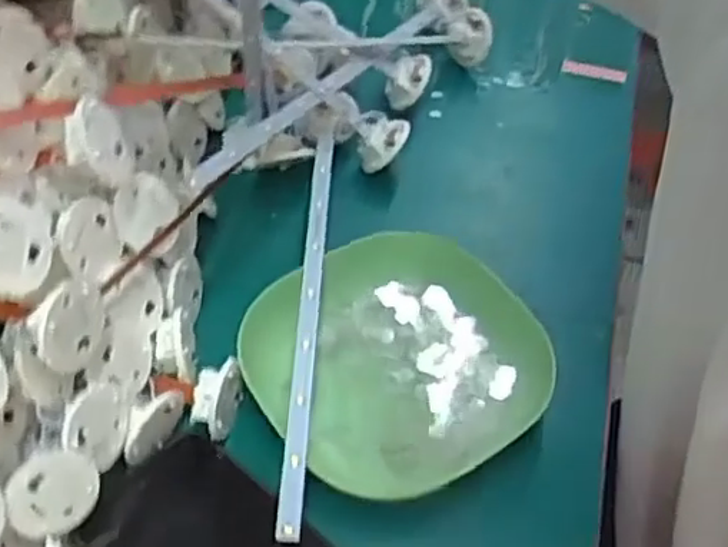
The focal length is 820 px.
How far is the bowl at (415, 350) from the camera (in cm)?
42.4
